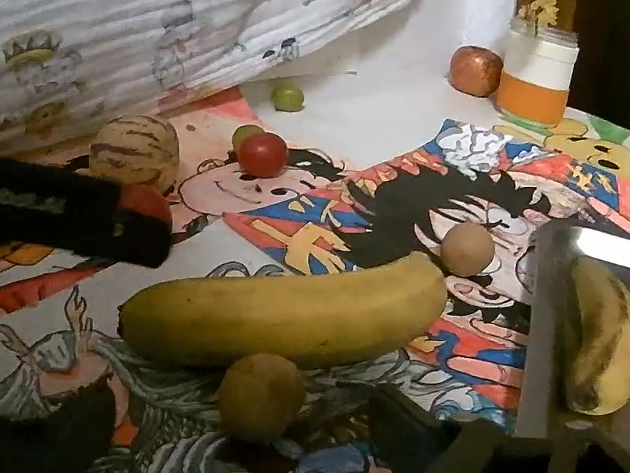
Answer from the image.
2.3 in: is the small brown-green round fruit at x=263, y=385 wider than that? No.
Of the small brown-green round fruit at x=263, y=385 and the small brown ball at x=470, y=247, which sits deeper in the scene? small brown ball
